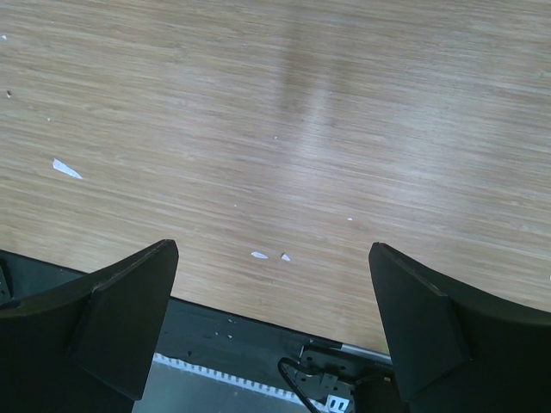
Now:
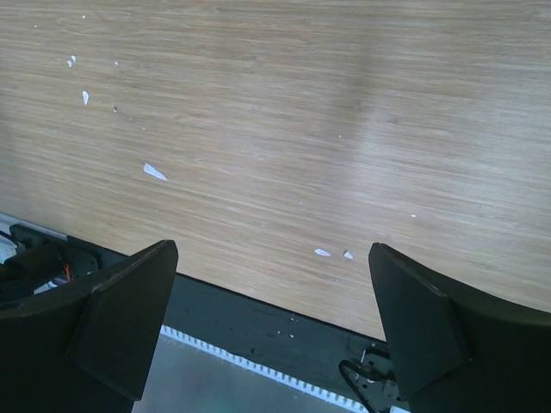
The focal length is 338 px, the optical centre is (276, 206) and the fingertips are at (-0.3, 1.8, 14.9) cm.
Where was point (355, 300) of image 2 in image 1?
[293, 300]
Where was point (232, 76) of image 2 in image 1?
[154, 64]
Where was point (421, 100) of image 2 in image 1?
[358, 103]
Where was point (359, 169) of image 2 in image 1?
[296, 172]
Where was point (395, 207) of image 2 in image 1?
[332, 210]
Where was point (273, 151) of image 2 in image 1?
[204, 150]
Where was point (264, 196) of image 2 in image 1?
[196, 198]
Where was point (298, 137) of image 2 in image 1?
[231, 136]
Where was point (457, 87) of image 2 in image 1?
[394, 92]
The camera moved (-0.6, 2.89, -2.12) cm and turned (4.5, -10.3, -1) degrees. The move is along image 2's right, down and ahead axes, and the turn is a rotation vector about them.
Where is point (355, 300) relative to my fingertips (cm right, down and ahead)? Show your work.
Match in image 1: (293, 300)
Lens distortion: small
With the camera's turn undone = (293, 300) rotated by (-4.5, 10.3, 1) degrees = (354, 333)
Parallax in y = 333 − 300 = 33 px
Pixels from centre = 333 − 206 = 127 px
Depth = (focal length × move down − pixels from centre × move ahead) / parallax = (338 × 2.89 − 127 × (-2.12)) / 33 = (976.82 − (-269.24)) / 33 = 1246.06 / 33 = 37.8 cm
Right of the camera ≈ 8.8 cm
Down from the camera ≈ 10.7 cm
Offset = (right, down, depth) − fingertips = (8.8, 10.7, 37.8) − (-0.3, 1.8, 14.9) = (9.1, 8.9, 22.9) cm
Between the fingers? no
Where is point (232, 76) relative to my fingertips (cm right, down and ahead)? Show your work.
Match in image 1: (154, 64)
Lens distortion: small
With the camera's turn undone = (154, 64) rotated by (-4.5, 10.3, 1) degrees = (224, 98)
Parallax in y = 98 − 76 = 22 px
Pixels from centre = 98 − 206 = -108 px
Depth = (focal length × move down − pixels from centre × move ahead) / parallax = (338 × 2.89 − (-108) × (-2.12)) / 22 = (976.82 − 228.96) / 22 = 747.86 / 22 = 34.0 cm
Right of the camera = (x − centre x) × depth / focal length = (232 − 276) × 34.0 / 338 = -4.4 cm
Down from the camera = (y − centre y) × depth / focal length = (76 − 206) × 34.0 / 338 = -13.1 cm
Offset = (right, down, depth) − fingertips = (-4.4, -13.1, 34.0) − (-0.3, 1.8, 14.9) = (-4.1, -14.9, 19.1) cm
Between the fingers? no
